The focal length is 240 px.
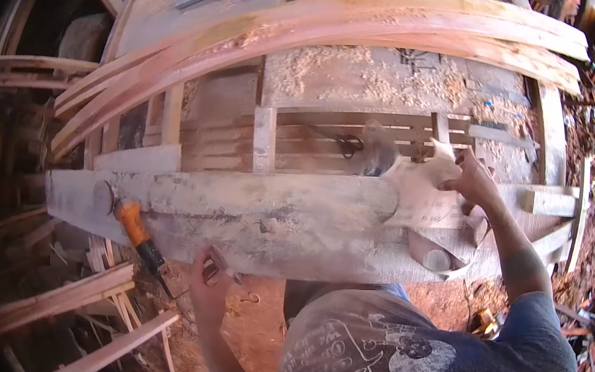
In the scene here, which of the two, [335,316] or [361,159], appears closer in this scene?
[335,316]

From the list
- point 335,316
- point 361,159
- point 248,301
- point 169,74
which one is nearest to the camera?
point 335,316

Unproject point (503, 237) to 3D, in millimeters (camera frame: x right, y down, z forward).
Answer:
(344, 91, 282)

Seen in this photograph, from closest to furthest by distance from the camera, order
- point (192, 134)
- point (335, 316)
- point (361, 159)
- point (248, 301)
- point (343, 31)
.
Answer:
1. point (335, 316)
2. point (343, 31)
3. point (361, 159)
4. point (192, 134)
5. point (248, 301)

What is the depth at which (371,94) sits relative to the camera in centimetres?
48.6

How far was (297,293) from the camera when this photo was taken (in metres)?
0.755

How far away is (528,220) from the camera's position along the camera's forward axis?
0.384 meters

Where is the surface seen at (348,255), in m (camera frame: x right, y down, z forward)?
(0.101, 0.141, 0.462)

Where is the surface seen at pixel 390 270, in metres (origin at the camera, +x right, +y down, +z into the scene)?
(0.193, 0.181, 0.451)

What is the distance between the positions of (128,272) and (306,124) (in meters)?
1.858

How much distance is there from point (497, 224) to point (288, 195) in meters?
0.403

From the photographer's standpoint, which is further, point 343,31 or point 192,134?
point 192,134

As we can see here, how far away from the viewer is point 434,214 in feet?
1.405

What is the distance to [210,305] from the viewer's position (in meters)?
0.329

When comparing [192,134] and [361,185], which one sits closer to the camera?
[361,185]

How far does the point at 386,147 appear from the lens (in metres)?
0.752

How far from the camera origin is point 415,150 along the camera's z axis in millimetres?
795

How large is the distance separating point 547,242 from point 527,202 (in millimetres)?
145

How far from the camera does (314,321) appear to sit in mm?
342

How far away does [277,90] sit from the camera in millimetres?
514

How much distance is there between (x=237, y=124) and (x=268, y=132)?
0.420 meters

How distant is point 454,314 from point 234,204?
62.61 inches

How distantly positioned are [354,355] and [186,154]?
36.51 inches
